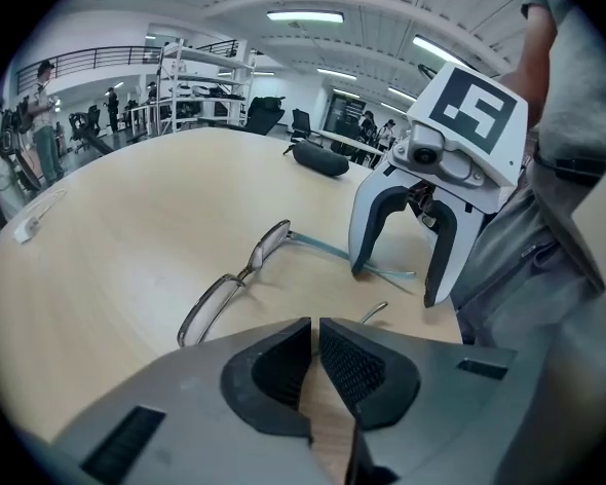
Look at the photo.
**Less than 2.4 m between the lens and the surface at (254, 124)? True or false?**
true

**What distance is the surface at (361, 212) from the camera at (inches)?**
around 5.3 in

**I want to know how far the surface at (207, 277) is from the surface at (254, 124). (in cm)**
around 171.0 cm

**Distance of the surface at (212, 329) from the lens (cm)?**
around 9.2 cm

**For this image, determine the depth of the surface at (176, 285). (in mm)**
around 104 mm

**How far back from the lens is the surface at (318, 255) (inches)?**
around 6.2 in

